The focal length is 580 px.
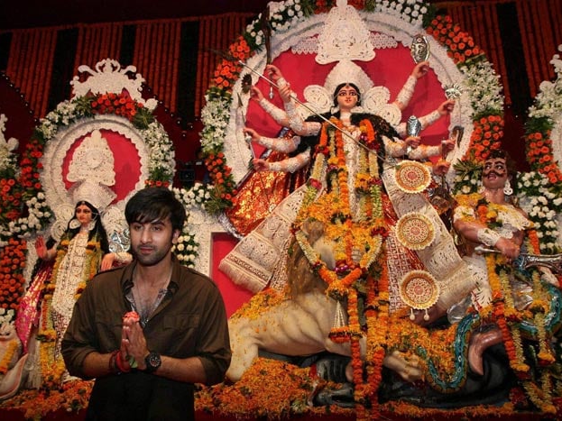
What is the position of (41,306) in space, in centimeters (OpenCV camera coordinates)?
(-228, 91, 551)

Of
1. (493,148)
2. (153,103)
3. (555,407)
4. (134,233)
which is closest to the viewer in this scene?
(134,233)

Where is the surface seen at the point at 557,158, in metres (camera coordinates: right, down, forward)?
(2.69, -0.51, 5.61)

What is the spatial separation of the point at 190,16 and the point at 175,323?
550 centimetres

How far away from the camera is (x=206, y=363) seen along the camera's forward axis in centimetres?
228

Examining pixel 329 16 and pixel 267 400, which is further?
pixel 329 16

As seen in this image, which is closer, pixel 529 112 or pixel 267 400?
pixel 267 400

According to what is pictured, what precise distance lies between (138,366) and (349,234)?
8.85ft

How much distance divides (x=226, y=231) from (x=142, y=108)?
1724 mm

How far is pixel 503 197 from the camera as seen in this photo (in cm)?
508

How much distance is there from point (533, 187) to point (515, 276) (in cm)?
121

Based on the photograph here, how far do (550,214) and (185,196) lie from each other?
3.52m

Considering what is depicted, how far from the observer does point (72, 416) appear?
424 cm

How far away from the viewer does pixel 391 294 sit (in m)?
4.73

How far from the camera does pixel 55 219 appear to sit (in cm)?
609

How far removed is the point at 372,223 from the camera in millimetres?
4798

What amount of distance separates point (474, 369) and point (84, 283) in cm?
338

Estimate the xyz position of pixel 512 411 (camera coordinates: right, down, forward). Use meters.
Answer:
(1.62, 1.41, 4.03)

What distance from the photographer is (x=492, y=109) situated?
5.60m

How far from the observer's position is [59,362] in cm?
497

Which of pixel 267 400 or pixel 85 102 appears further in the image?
pixel 85 102

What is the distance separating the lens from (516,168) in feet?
18.9

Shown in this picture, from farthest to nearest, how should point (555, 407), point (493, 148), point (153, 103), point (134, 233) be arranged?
point (153, 103) → point (493, 148) → point (555, 407) → point (134, 233)
